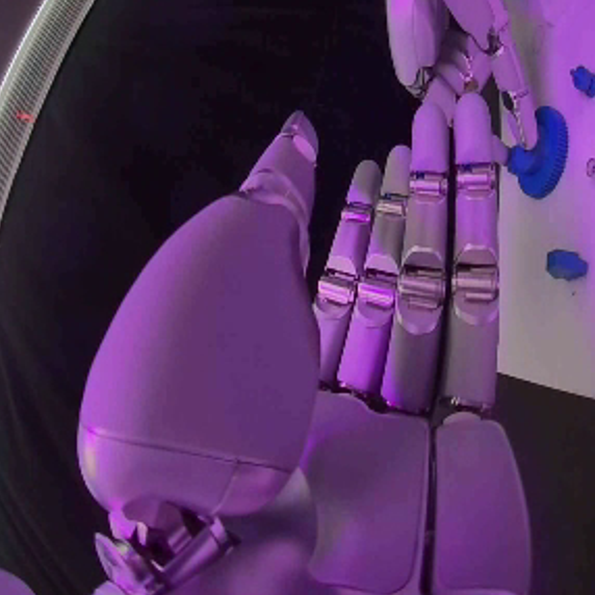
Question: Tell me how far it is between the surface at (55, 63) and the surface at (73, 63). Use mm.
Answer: Approximately 108 mm.

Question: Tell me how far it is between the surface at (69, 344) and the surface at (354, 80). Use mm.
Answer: Approximately 1115 mm.

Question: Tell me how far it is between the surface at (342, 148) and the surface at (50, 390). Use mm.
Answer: Approximately 1171 mm.

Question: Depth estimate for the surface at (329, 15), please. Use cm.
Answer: Approximately 65.6 cm.

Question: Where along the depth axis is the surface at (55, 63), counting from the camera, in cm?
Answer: Approximately 79.0 cm.

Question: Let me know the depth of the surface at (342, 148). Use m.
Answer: Approximately 0.651 m.

